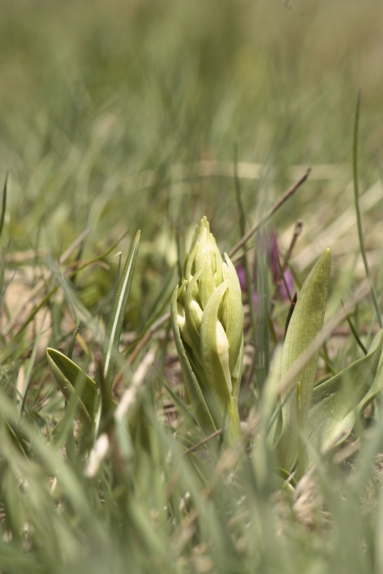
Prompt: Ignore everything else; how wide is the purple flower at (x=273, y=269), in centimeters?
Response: 1.9

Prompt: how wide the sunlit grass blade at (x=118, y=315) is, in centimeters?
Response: 0.4

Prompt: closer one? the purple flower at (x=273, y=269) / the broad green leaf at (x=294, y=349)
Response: broad green leaf

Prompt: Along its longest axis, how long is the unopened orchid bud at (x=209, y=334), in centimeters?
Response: 5.2

